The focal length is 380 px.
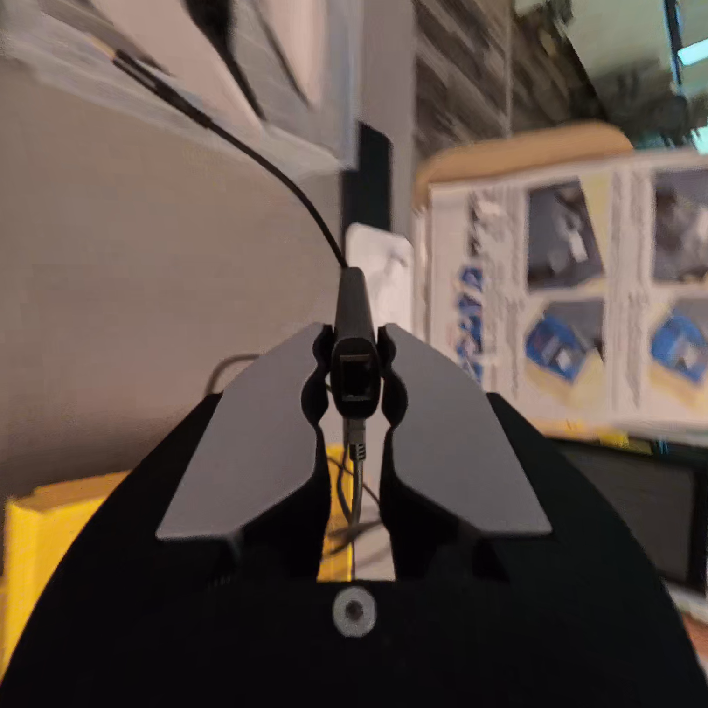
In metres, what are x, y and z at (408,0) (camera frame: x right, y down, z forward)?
(0.097, -0.623, 0.652)

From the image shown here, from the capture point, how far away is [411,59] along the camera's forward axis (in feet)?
2.181

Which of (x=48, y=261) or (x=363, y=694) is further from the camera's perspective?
(x=48, y=261)

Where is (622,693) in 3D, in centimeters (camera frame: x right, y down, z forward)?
(3.1, 3.9, 4.3)

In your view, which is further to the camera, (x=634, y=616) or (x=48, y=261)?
(x=48, y=261)

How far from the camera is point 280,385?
98mm

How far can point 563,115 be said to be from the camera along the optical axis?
3.675m

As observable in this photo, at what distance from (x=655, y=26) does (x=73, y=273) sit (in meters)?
5.251

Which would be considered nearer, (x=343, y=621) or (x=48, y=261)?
(x=343, y=621)

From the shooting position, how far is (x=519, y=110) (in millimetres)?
2861

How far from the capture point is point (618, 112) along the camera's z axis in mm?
3490

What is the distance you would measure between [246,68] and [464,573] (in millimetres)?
547

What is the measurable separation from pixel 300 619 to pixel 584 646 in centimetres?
3.6

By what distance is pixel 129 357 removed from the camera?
366 millimetres

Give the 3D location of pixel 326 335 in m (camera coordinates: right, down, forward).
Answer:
(-0.009, -0.006, 0.123)

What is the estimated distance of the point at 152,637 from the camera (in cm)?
4.9

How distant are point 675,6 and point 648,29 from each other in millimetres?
213

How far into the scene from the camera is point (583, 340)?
0.407 m

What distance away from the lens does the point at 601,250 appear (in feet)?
1.299

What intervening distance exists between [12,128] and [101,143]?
0.061 metres

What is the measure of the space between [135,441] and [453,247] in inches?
16.04
